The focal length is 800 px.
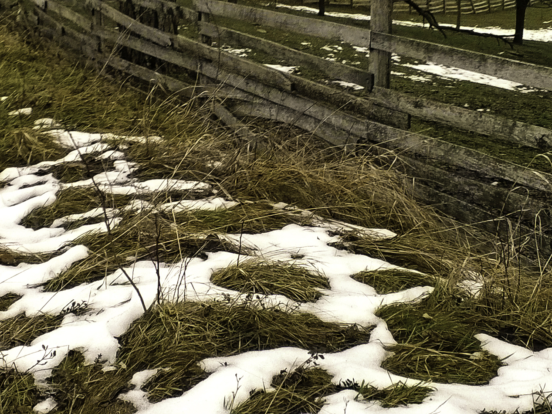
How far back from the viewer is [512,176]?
14.3 feet

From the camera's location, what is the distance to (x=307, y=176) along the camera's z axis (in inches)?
191

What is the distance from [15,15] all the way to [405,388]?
10.8 meters

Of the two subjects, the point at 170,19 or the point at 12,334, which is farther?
the point at 170,19

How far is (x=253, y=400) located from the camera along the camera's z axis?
2777 millimetres

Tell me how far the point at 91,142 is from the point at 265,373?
336 cm

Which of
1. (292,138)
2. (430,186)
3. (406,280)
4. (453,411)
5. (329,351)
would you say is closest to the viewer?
(453,411)

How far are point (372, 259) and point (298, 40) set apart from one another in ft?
52.7

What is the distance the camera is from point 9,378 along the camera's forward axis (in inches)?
119

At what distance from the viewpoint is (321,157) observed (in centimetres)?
539

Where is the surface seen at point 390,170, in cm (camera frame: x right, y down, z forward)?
(71, -23, 489)

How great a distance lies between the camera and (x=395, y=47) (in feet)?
16.9

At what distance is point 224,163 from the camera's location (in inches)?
203

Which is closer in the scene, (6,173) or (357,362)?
(357,362)

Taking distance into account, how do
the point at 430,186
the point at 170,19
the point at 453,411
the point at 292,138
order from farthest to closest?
the point at 170,19, the point at 292,138, the point at 430,186, the point at 453,411

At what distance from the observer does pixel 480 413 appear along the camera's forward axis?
8.84ft

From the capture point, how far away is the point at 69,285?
3750mm

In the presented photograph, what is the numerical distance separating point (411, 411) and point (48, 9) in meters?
9.39

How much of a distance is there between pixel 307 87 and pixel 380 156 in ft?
4.04

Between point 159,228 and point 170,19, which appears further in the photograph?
point 170,19

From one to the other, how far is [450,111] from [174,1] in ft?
13.4

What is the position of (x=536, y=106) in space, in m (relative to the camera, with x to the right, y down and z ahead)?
(4.39, -1.69, 12.93)

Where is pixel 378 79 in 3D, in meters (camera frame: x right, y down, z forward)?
(0.71, -0.88, 5.40)
